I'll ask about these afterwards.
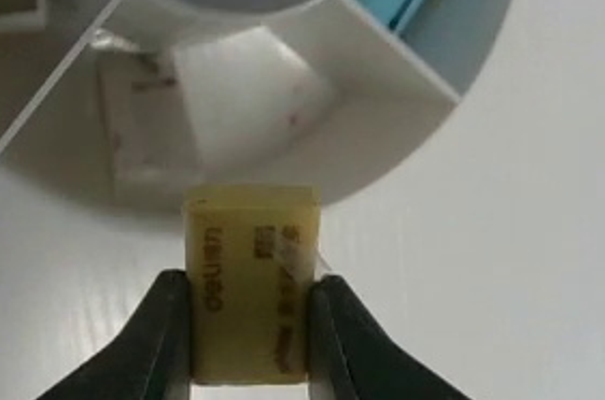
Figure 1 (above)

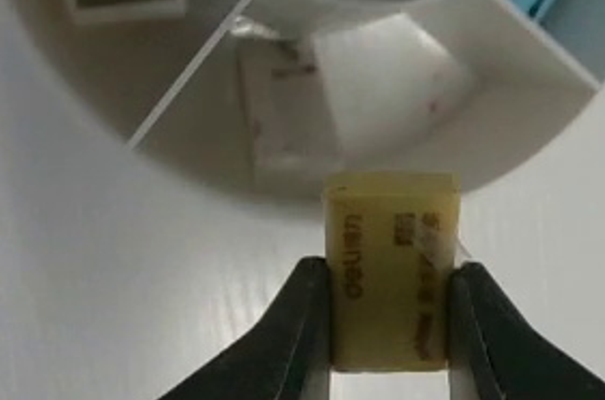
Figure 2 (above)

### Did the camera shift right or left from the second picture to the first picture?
right

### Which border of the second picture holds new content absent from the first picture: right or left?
left

